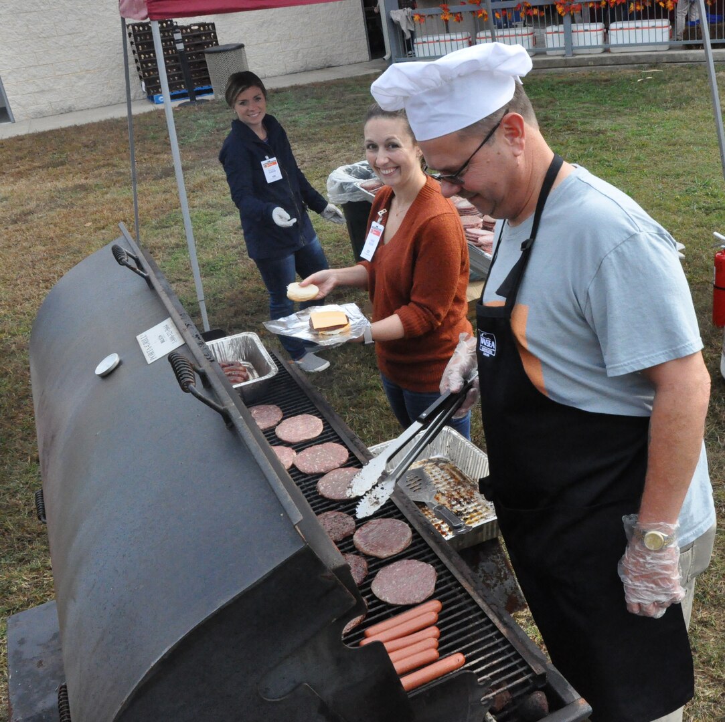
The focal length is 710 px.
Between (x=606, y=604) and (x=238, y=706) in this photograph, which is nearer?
(x=238, y=706)

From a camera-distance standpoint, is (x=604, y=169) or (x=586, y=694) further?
(x=604, y=169)

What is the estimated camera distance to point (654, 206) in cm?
727

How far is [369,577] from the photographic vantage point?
222 centimetres

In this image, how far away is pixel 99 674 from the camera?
148 cm

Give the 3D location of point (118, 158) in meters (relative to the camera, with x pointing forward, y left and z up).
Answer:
(12.00, 4.14, 3.45)

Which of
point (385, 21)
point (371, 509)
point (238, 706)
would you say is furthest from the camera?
point (385, 21)

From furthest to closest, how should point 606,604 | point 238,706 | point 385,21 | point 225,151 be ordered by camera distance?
point 385,21, point 225,151, point 606,604, point 238,706

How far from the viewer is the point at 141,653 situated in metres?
1.40

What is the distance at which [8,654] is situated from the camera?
8.11 feet

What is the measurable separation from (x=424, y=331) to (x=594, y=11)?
13.5m

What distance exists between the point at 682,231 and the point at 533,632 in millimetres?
4866

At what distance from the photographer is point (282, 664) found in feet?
4.74

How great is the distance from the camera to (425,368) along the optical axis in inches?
115

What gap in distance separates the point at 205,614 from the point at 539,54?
15.1 m

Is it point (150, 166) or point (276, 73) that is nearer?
point (150, 166)

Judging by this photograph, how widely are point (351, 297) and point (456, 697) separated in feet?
16.4

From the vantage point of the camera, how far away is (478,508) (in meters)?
2.83

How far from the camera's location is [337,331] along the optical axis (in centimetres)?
296

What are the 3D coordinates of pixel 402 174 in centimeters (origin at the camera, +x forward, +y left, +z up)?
(271, -15, 72)

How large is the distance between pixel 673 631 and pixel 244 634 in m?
1.07

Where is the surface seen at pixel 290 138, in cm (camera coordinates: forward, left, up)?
(1141, 116, 361)

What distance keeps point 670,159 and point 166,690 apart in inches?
350
